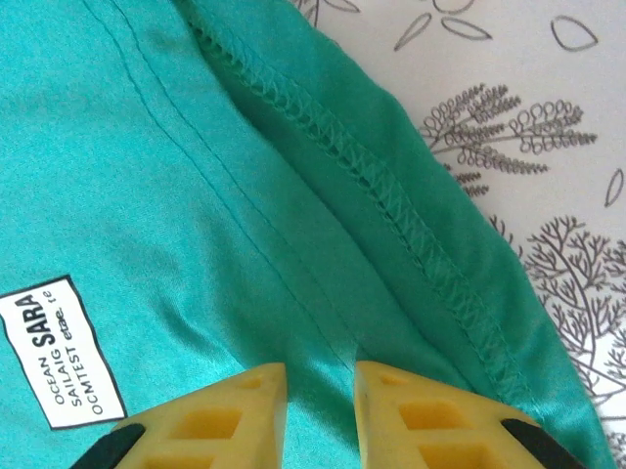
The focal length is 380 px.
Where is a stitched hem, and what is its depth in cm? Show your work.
Position in the image: (259, 77)
Endpoints: (225, 26), (526, 379)
Size in the image = √((526 - 225)² + (379 - 26)²) = 464 px
Actual size ≈ 10.5 cm
Distance from the camera = focal length × actual size / size in the image = 380 × 10.5 / 464 = 8.6 cm
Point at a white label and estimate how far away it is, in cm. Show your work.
Position in the image: (51, 334)
Endpoints: (32, 287), (86, 424)
Size in the image = √((86 - 32)² + (424 - 287)²) = 147 px
Actual size ≈ 4.8 cm
Distance from the camera = focal length × actual size / size in the image = 380 × 4.8 / 147 = 12.4 cm
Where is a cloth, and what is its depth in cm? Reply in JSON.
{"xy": [245, 209], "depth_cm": 9.2}
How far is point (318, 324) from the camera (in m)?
0.093
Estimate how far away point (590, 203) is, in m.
0.079
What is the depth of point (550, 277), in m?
0.084
